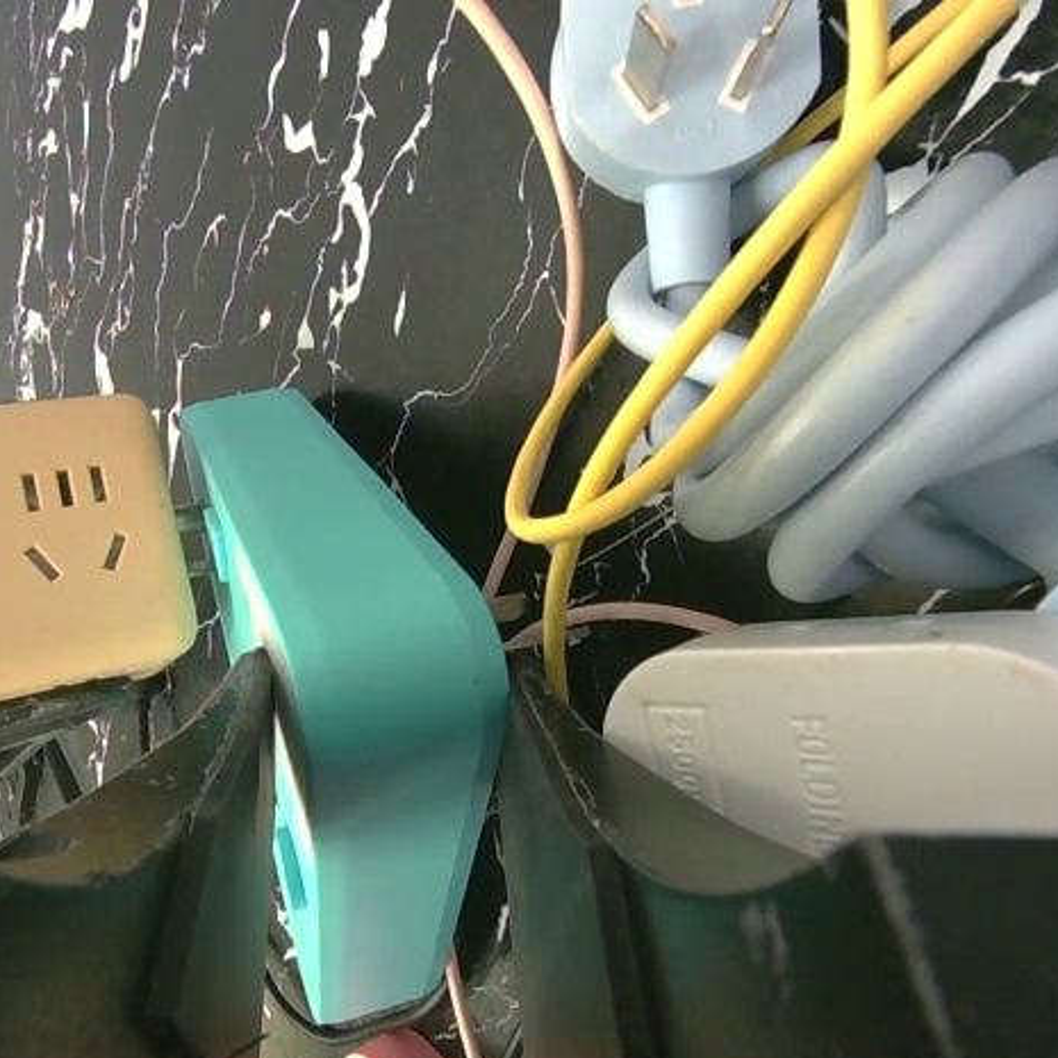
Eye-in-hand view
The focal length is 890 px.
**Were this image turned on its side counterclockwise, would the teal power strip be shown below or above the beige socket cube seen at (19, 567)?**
above

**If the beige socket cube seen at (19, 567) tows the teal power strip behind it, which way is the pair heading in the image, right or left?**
left

